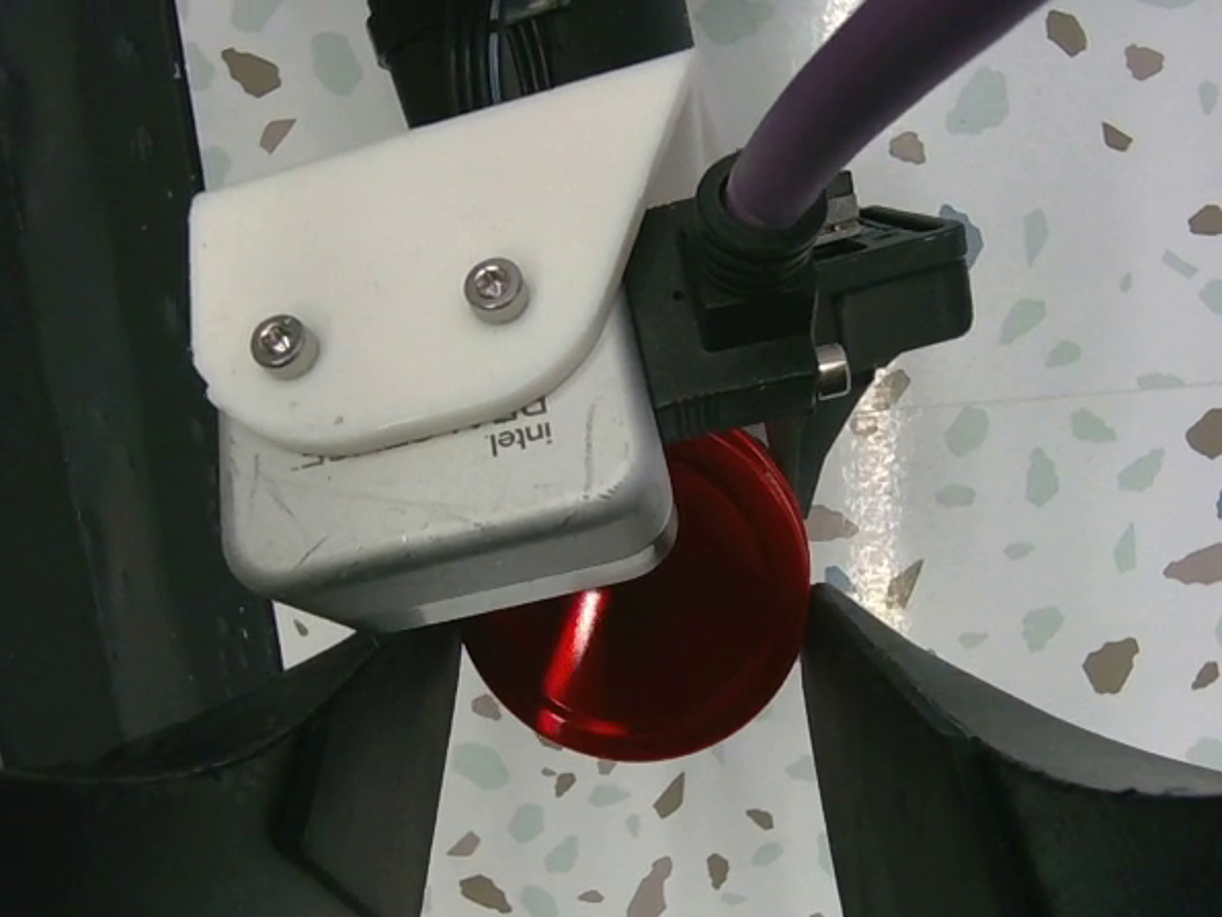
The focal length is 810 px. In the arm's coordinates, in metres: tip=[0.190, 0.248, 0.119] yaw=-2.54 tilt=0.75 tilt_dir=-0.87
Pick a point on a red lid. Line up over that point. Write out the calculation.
Red lid: at (646, 667)
Where the gripper would land: (629, 601)
Error right in the image ≈ 0.005 m
Error up in the image ≈ -0.006 m
Image right, in the arm's axes = (cos(yaw), sin(yaw)) = (cos(-2.54), sin(-2.54)) = (-0.824, -0.566)
Image up, in the arm's axes = (-sin(yaw), cos(yaw)) = (0.566, -0.824)
Move = error right × image right + error up × image up = 0.005 × (-0.824, -0.566) + (-0.006) × (0.566, -0.824) = (-0.008, 0.002) m
Target = tip + move = (0.190, 0.248) + (-0.008, 0.002) = (0.182, 0.250) m
Distance to move = √((-0.008)² + 0.002²) = 0.008 m
Already lined up (within 0.02 m)? 0.008 < 0.02, so yes
